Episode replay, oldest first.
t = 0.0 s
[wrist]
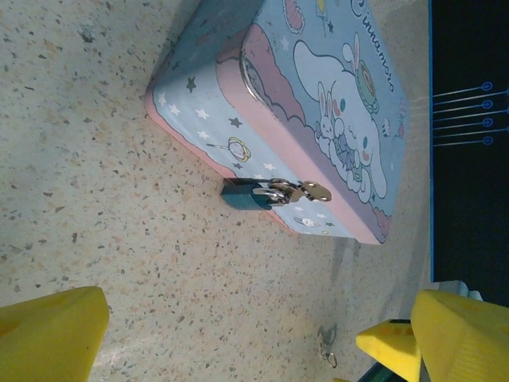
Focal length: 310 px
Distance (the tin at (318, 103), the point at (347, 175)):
5cm.
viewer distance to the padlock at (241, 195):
19cm.
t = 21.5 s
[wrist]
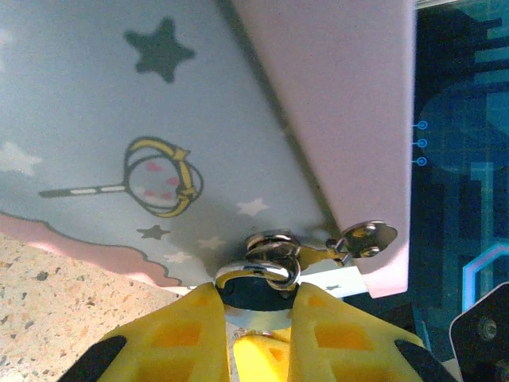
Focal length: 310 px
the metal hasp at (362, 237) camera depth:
7cm.
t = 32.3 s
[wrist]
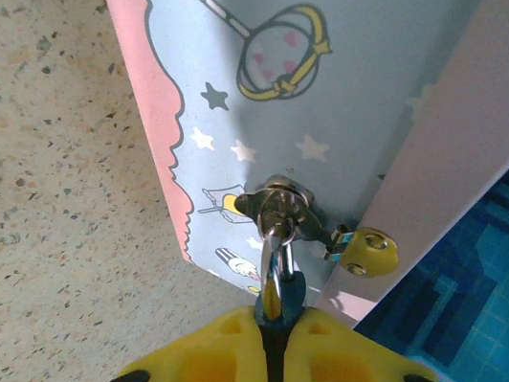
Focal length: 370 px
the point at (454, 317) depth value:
63cm.
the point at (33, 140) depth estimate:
10cm.
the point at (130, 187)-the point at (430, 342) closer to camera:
The point at (130, 187).
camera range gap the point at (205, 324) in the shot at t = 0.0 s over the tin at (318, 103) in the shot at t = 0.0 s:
4cm.
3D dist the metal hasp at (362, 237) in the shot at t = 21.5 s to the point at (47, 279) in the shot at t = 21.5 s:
11cm.
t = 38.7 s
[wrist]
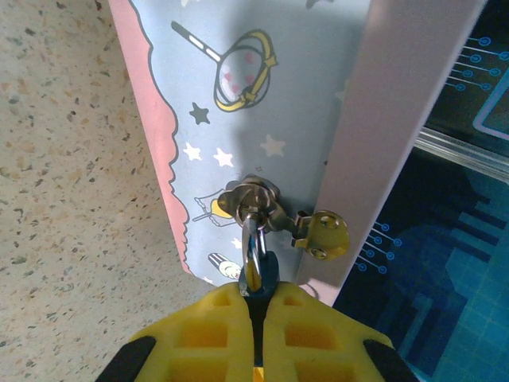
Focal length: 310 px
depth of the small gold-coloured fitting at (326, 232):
9cm.
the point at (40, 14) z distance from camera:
8cm.
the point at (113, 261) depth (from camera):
15cm.
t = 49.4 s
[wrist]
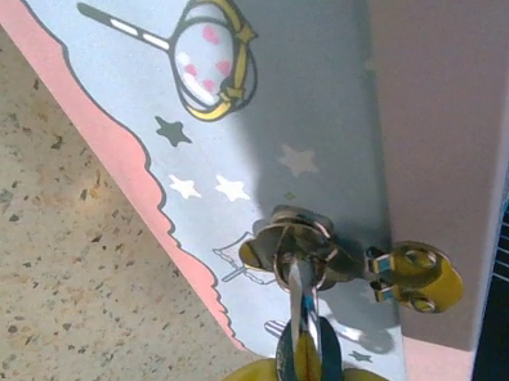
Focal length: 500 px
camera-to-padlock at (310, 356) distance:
8cm.
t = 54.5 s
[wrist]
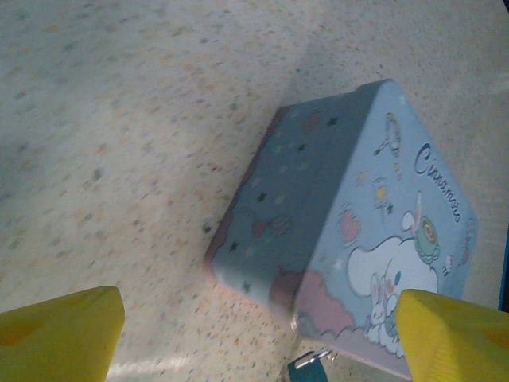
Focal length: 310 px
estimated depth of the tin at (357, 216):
14cm.
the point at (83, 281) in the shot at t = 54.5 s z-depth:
14cm.
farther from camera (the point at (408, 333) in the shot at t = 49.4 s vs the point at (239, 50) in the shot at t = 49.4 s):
The point at (408, 333) in the shot at t = 49.4 s.
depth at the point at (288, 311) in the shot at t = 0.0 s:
26cm.
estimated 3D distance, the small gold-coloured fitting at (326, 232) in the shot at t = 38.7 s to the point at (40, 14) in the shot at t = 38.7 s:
10cm.
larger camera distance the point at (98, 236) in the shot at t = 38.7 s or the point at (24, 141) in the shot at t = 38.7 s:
The point at (98, 236) in the shot at t = 38.7 s.
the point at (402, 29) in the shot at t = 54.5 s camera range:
30cm.
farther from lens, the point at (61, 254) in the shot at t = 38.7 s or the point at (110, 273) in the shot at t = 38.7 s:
The point at (110, 273) in the shot at t = 38.7 s.
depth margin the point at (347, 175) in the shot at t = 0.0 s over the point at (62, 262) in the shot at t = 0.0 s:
4cm.
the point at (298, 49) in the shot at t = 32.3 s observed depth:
6cm.
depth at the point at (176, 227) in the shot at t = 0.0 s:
18cm.
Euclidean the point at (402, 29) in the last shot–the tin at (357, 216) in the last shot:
26cm.
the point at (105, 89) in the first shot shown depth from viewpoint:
15cm.
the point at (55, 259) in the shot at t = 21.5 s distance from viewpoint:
11cm.
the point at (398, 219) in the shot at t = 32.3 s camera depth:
8cm.
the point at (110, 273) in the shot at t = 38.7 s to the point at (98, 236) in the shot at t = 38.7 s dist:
3cm.
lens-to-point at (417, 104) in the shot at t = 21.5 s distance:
62cm.
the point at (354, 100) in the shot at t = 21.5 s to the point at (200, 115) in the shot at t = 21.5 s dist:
2cm.
